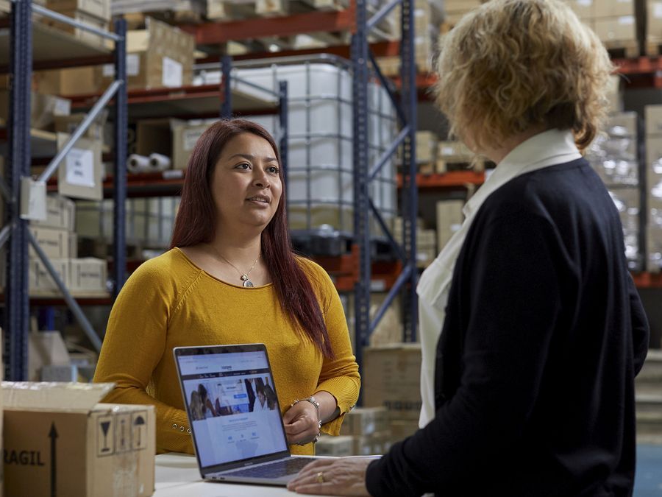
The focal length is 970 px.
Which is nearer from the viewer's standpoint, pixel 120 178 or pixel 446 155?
pixel 120 178

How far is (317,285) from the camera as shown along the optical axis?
108 inches

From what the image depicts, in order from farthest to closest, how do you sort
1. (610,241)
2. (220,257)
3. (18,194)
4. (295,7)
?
(295,7) → (18,194) → (220,257) → (610,241)

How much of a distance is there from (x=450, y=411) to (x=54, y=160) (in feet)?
12.8

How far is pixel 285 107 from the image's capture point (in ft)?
22.4

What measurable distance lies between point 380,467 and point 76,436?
0.49m

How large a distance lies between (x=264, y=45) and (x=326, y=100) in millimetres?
2759

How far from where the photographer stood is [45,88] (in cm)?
703

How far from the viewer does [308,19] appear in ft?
27.4

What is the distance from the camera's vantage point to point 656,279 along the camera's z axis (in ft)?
29.4

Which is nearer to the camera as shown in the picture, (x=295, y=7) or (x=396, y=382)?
(x=396, y=382)

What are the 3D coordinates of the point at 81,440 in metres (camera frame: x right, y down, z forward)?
(-0.40, 0.31, 1.55)

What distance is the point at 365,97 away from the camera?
6.34 m

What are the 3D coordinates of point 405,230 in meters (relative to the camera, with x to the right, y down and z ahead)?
(0.59, -0.15, 7.68)

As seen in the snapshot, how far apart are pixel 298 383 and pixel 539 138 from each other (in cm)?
120

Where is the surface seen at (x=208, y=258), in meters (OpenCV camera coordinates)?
(-0.33, 0.03, 2.58)

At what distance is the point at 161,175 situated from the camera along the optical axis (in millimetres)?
6701

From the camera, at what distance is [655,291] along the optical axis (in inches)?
403

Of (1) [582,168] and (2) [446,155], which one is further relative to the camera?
(2) [446,155]

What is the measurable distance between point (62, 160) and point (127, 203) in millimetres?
2036

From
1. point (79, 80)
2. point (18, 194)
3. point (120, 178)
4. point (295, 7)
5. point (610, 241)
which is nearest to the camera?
point (610, 241)

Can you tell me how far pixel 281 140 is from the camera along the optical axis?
6841mm

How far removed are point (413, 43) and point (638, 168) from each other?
298 centimetres
